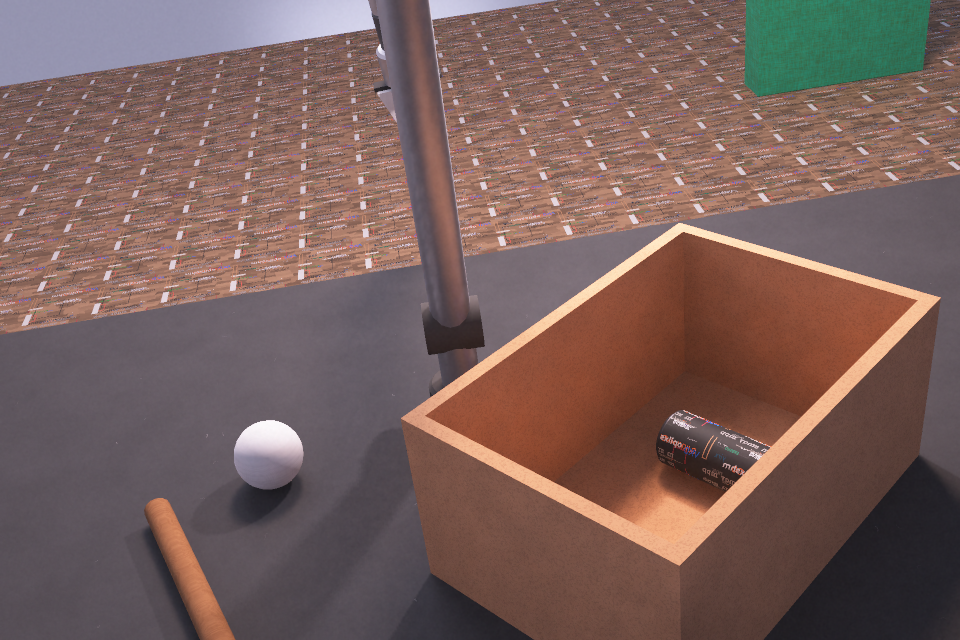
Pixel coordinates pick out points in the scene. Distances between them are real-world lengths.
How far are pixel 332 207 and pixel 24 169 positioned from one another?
4.691 feet

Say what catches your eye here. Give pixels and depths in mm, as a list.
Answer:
- ball [268,455]: 994 mm

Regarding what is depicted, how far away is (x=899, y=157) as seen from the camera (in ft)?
10.830

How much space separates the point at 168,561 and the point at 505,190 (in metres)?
2.595

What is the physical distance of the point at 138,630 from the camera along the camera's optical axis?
2.947 ft

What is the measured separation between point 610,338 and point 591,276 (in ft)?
1.074

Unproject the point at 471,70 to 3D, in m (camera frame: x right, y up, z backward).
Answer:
(-0.036, 1.053, -4.447)

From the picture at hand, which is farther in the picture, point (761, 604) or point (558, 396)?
point (558, 396)

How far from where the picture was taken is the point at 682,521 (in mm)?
929

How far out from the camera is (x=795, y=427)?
2.499 ft

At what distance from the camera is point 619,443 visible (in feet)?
3.372

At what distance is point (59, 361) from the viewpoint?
128.3 cm

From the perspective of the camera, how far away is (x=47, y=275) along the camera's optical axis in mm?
3291

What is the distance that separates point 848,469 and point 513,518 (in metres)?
0.278

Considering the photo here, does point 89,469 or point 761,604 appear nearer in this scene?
point 761,604

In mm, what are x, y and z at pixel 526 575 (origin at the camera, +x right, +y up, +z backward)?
(35, -194, -802)

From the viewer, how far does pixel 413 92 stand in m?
0.839

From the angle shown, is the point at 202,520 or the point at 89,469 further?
the point at 89,469
